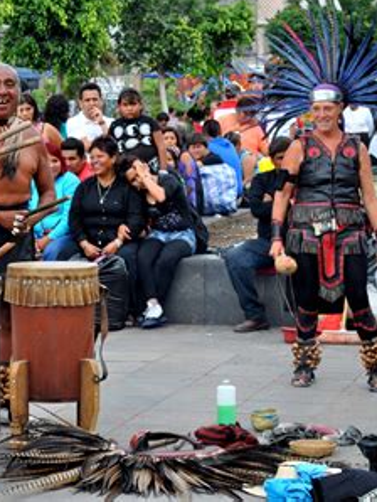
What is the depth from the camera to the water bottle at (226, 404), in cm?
853.1
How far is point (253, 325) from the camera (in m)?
12.66
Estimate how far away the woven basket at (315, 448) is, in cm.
800.0
